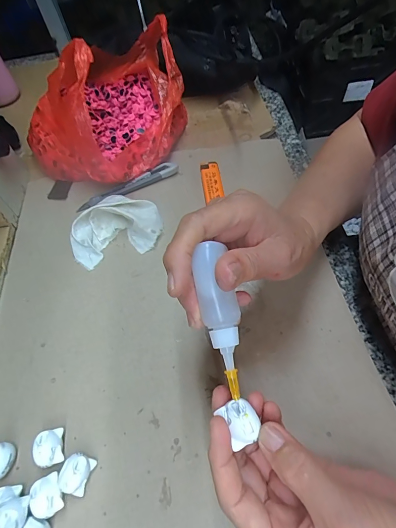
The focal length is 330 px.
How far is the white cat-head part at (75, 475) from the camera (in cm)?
25.0
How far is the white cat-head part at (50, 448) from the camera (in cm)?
26.3
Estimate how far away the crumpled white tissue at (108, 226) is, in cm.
37.2
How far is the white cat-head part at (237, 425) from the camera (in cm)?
19.4
